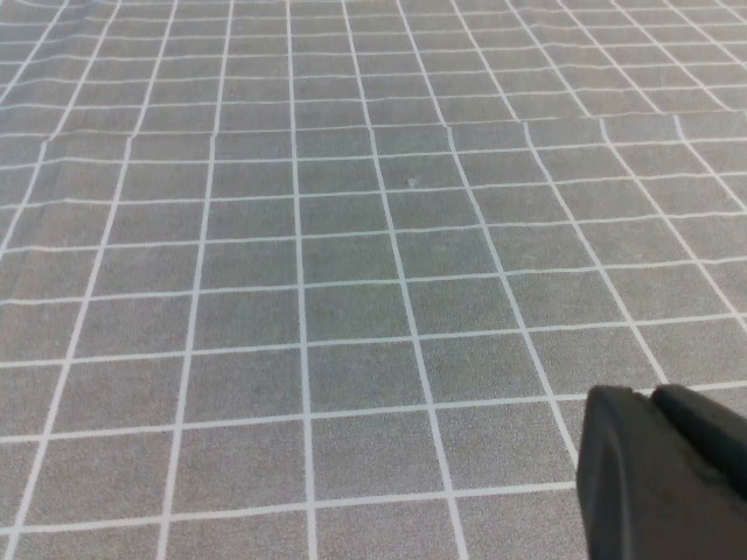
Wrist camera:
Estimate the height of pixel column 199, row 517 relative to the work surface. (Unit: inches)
0.0 inches.
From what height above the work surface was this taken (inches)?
9.5 inches.
